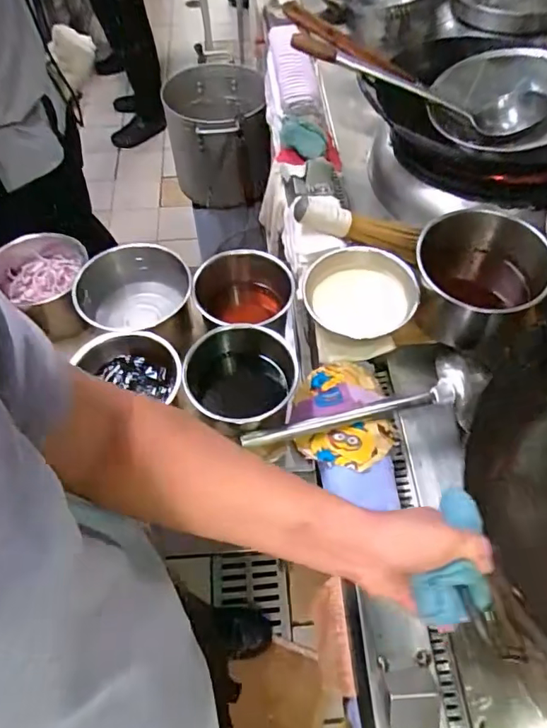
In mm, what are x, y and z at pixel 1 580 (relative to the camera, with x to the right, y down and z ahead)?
(-106, 84, 198)

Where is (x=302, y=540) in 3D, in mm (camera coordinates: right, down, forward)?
(24, 142, 407)

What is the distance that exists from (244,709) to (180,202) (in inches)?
67.86

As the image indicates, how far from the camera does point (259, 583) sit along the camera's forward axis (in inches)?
53.83

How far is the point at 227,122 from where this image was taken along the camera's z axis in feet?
4.32

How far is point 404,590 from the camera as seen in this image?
0.43 m

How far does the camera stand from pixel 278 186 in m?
1.06

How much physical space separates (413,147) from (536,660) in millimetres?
843

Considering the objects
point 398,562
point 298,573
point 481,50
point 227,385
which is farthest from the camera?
point 298,573

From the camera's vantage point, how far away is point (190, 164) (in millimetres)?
1457

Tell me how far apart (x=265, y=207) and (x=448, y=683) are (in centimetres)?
99.6

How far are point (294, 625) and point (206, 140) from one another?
1.29 metres

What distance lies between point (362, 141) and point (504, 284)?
0.62m

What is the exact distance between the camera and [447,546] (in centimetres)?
40.2

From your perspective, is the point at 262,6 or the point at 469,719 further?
the point at 262,6

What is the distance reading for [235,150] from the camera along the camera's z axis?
1.35 meters

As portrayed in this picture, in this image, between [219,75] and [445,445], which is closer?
[445,445]

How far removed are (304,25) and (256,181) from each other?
498mm

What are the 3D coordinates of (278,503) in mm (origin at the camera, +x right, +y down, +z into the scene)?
(4, 110, 398)

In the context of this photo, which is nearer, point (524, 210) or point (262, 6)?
point (524, 210)

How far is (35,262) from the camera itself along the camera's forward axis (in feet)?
2.74

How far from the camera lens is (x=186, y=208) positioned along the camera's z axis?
202.9 centimetres

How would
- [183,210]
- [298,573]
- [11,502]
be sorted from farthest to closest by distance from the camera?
[183,210] > [298,573] > [11,502]
